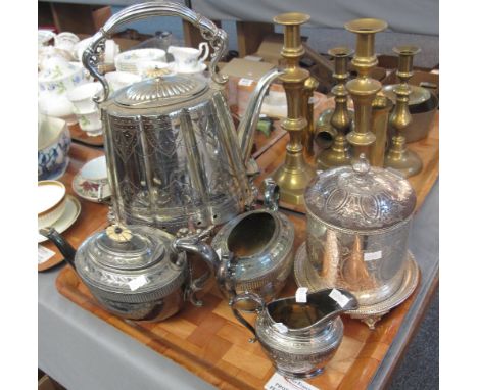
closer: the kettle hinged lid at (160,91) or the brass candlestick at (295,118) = the kettle hinged lid
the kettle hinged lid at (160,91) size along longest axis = 0.123 m
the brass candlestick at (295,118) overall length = 0.298 m
